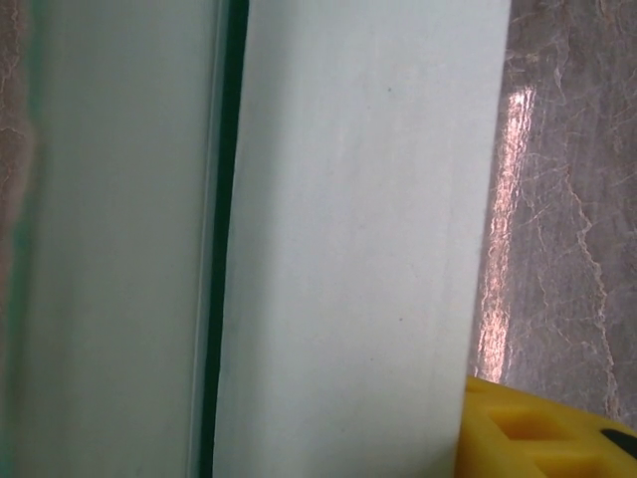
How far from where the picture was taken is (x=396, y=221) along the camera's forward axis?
0.065 m

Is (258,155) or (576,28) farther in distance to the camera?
(576,28)

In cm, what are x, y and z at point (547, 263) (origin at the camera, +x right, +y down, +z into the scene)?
(9.7, 1.0, 16.0)

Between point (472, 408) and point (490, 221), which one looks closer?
point (472, 408)

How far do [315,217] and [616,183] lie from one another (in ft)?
0.510

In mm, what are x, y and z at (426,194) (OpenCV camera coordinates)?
(19, -8, 65)

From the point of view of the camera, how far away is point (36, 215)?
169 millimetres

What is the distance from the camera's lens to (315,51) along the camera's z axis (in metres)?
0.062

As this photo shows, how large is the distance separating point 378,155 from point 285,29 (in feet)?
0.081

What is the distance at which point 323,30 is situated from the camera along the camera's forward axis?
0.201 feet

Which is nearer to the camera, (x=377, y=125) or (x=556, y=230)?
(x=377, y=125)

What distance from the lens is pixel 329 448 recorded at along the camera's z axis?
6.8cm

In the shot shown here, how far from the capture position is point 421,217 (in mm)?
65

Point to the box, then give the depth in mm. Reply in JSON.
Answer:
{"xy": [348, 249], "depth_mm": 65}

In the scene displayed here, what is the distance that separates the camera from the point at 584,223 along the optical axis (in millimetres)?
159

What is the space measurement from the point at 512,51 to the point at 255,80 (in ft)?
0.449

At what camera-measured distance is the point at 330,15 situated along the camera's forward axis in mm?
61
